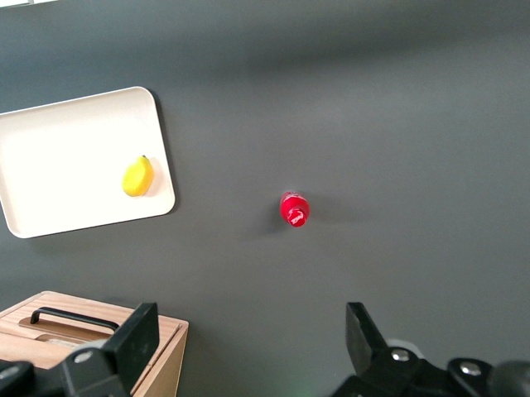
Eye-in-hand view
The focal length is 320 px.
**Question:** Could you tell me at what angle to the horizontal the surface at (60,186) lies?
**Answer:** 0°

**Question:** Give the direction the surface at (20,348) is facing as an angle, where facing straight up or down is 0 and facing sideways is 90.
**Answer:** 87°

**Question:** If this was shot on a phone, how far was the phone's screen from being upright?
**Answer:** 84°

